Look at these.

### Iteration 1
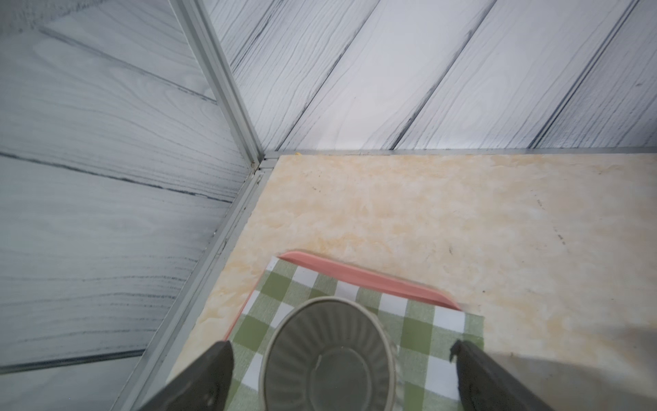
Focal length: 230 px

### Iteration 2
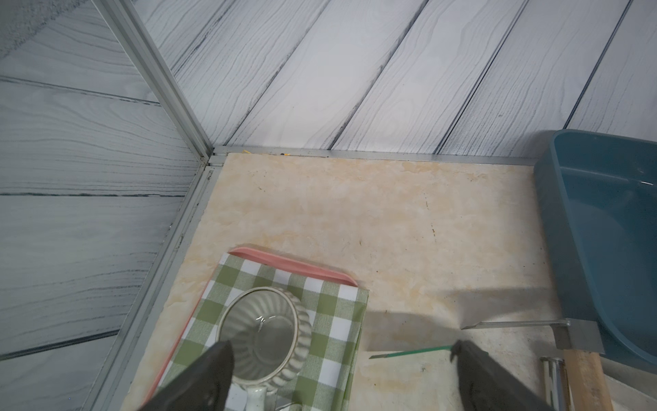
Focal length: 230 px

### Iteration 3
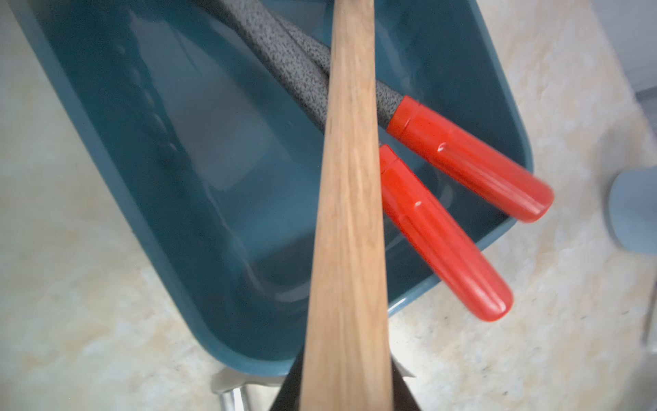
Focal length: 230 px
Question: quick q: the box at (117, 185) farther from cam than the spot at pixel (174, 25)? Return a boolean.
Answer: False

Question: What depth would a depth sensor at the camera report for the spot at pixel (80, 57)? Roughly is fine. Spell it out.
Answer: Five inches.

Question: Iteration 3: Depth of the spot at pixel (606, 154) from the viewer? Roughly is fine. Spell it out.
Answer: Twelve inches.

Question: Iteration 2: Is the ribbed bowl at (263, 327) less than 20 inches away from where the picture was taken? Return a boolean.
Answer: True

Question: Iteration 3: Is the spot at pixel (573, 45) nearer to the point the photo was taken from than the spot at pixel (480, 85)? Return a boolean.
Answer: False

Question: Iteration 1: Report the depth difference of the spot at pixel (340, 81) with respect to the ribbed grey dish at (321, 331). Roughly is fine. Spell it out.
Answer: Seven inches.

